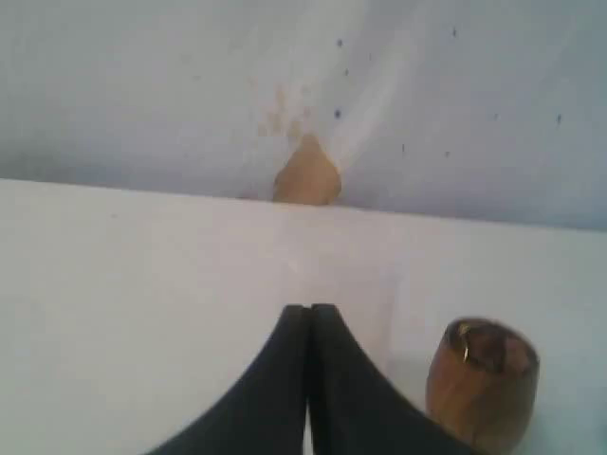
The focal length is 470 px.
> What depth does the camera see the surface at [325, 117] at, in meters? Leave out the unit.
0.773
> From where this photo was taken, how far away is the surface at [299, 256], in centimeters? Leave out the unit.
59.7
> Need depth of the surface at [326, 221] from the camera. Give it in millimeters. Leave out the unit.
706
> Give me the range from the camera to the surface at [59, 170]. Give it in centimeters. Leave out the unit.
81.5
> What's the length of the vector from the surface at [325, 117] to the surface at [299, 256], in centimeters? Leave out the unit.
27.9
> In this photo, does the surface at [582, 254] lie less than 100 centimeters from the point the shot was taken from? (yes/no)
yes
